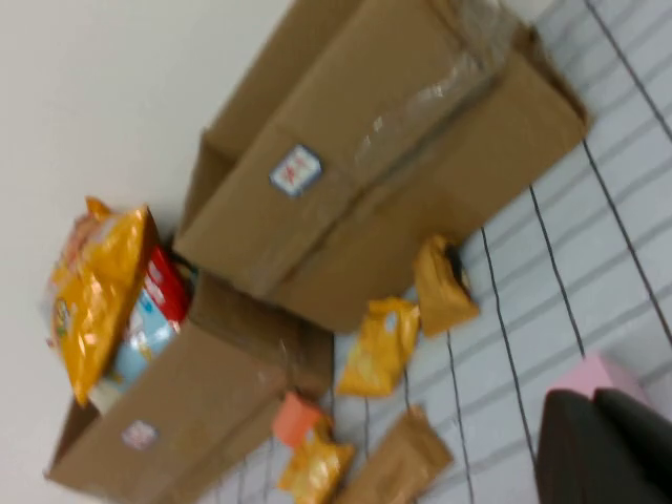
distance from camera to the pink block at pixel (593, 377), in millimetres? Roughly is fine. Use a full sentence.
From where the picture was taken, the pink block at pixel (593, 377) is about 328 mm away.
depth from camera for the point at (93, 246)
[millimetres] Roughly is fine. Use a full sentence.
The point at (93, 246) has a depth from the camera of 575 mm.
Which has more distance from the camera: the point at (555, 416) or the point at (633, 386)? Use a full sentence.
Comparing the point at (633, 386) with the point at (555, 416), the object at greater depth is the point at (633, 386).
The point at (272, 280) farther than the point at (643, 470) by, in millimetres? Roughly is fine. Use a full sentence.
The point at (272, 280) sits deeper in the scene than the point at (643, 470), by 452 mm.
